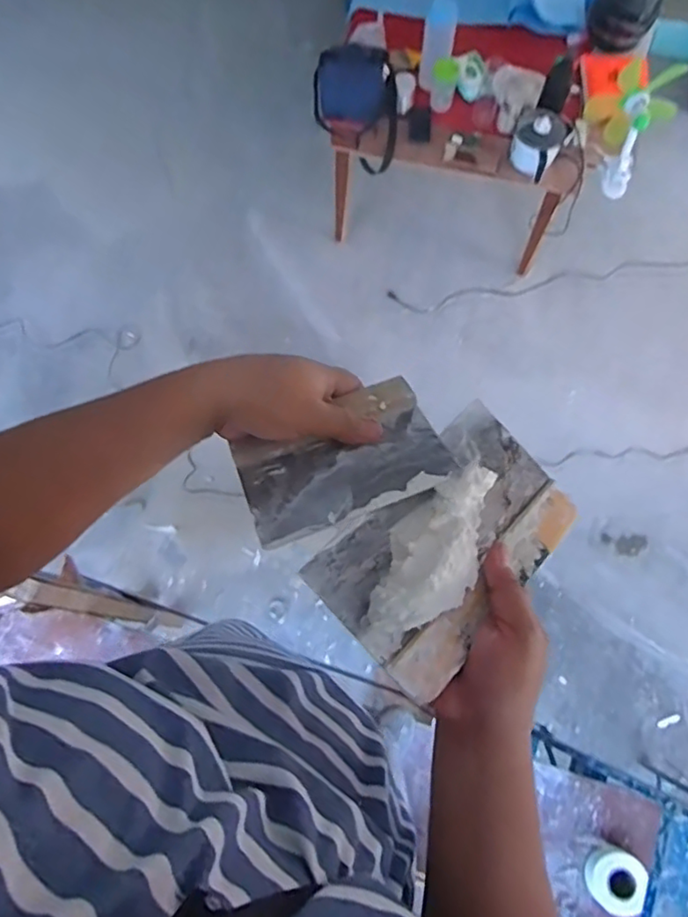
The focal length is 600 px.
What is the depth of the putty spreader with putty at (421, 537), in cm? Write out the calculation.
Opposite edges: (358, 642), (543, 470)
True span ≈ 17.2 cm
Span in the image = √((543 − 358)² + (642 − 470)²) = 253 px
Distance = focal length × true span ÷ span in the image = 600 × 17.2 ÷ 253 = 40.8 cm
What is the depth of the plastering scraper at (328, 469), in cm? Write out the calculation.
Opposite edges: (245, 499), (428, 422)
True span ≈ 14.6 cm
Span in the image = √((428 − 245)² + (499 − 422)²) = 199 px
Distance = focal length × true span ÷ span in the image = 600 × 14.6 ÷ 199 = 44.0 cm
